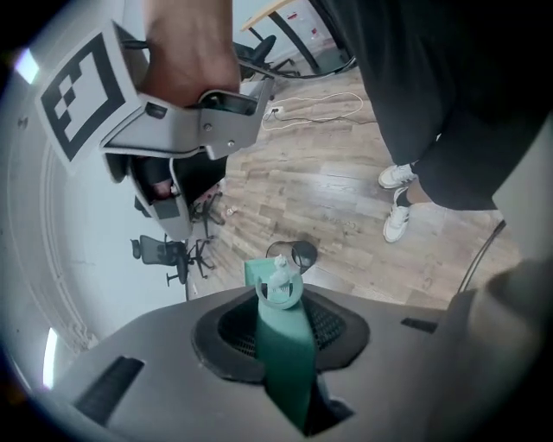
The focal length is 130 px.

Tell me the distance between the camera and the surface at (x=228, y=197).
I'd say 150.1 cm.

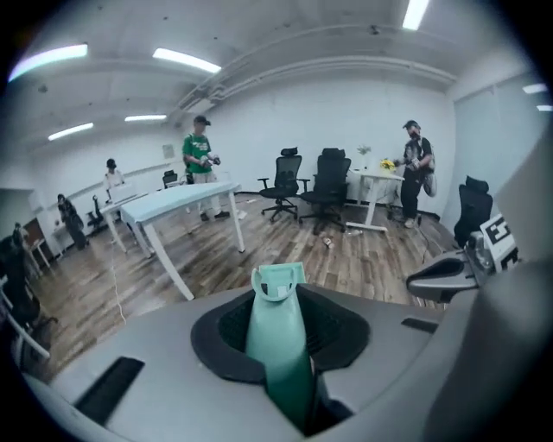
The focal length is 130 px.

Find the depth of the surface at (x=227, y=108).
About 290.9 cm.

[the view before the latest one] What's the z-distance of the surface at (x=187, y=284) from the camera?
Roughly 275.4 cm from the viewpoint.

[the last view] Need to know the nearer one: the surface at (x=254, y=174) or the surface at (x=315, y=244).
That would be the surface at (x=315, y=244).

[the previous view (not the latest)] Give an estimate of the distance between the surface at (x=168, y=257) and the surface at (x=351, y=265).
Roughly 233.5 cm.

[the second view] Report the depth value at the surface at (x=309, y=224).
Close to 186.4 cm.

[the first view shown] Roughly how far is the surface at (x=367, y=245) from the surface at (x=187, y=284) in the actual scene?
About 380.2 cm apart.

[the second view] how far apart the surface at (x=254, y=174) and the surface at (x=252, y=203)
Around 104.4 cm, point to point.

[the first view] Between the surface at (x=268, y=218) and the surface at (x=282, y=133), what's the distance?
~77.1 cm

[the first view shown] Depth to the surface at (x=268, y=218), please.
Roughly 107.8 cm from the viewpoint.

